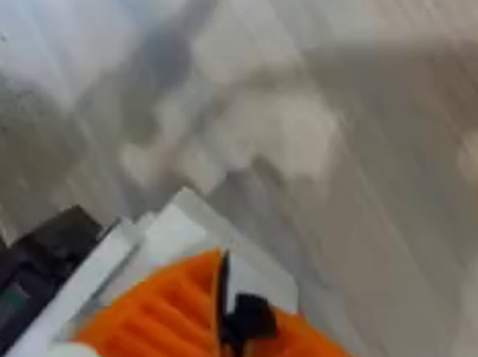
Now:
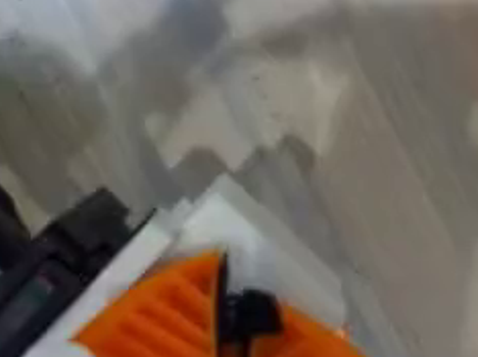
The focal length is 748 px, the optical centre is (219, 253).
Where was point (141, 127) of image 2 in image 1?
[118, 157]
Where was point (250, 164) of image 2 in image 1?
[221, 187]
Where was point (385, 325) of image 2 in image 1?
[354, 337]
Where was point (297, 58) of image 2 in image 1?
[261, 88]
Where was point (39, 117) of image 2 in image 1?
[23, 149]
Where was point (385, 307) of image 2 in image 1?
[353, 320]
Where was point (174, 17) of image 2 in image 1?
[147, 53]
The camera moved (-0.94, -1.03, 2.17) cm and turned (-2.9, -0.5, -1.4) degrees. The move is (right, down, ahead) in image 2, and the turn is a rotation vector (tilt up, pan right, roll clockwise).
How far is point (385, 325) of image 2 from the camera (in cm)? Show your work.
Same point in image 1: (354, 337)
Lens distortion: small
Without the rotation = (354, 337) rotated by (2.9, 0.5, 1.4) degrees = (359, 302)
Shift in x = 359 - 385 = -26 px
Pixels from centre = 359 - 219 = 140 px
Depth = (focal length * move right - pixels from centre * move ahead) / shift = (748 * (-0.94) - 140 * 2.17) / (-26) = (-703.12 - 303.8) / (-26) = -1006.92 / (-26) = 38.7 cm
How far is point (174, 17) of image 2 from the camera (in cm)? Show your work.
Same point in image 1: (147, 53)
Lens distortion: small
Without the rotation = (147, 53) rotated by (2.9, 0.5, 1.4) degrees = (158, 10)
Shift in x = 158 - 174 = -16 px
Pixels from centre = 158 - 219 = -61 px
Depth = (focal length * move right - pixels from centre * move ahead) / shift = (748 * (-0.94) - (-61) * 2.17) / (-16) = (-703.12 - (-132.37)) / (-16) = -570.75 / (-16) = 35.7 cm
